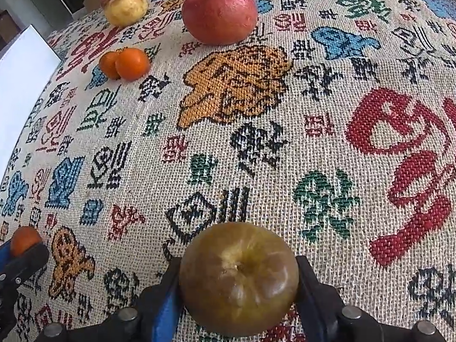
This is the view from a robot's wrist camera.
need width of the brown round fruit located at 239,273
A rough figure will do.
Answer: My estimate is 46 mm.
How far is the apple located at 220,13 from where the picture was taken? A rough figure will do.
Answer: That's 167 mm.
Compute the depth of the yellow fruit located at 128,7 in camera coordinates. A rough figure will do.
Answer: That's 264 mm.
